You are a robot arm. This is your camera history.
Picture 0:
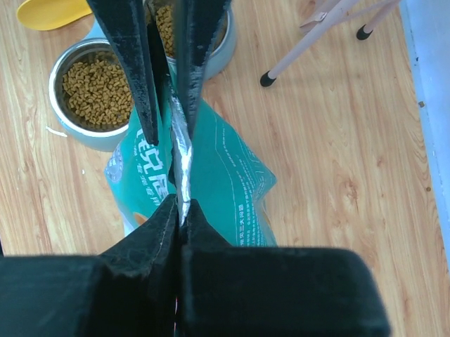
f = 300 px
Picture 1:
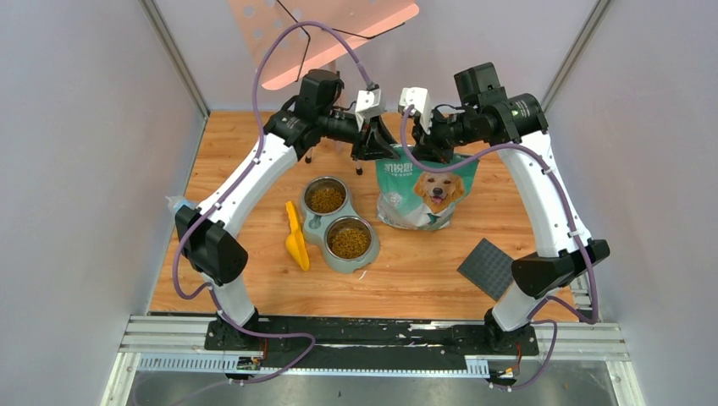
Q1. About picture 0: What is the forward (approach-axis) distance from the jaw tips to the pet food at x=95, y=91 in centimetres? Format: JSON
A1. {"estimate_cm": 27.1}

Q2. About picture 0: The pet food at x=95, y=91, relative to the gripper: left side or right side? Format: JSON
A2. {"estimate": "left"}

